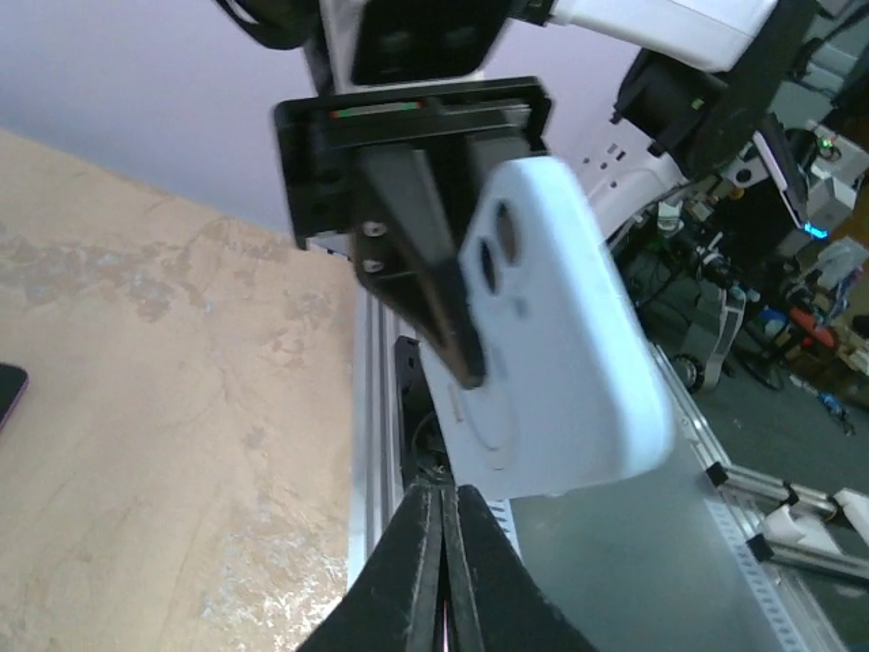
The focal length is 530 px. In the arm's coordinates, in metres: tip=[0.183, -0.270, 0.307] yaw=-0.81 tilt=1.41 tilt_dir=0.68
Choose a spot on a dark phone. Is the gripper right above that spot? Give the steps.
Dark phone: pixel (14, 376)
Spot straight below the gripper: below the picture
Gap right in the picture ≈ -0.201 m
Gap up in the picture ≈ 0.224 m
Picture right, in the arm's axes = (cos(yaw), sin(yaw)) = (cos(-0.81), sin(-0.81)) = (0.689, -0.724)
Picture up, in the arm's axes = (-sin(yaw), cos(yaw)) = (0.724, 0.689)
Move = gap right * picture right + gap up * picture up = -0.201 * (0.689, -0.724) + 0.224 * (0.724, 0.689) = (0.024, 0.300) m
Goal = tip + move = (0.183, -0.270) + (0.024, 0.300) = (0.207, 0.030) m
Distance to move = sqrt(0.024^2 + 0.300^2) = 0.301 m
Lined up (within 0.02 m)? 0.301 >= 0.02, so no
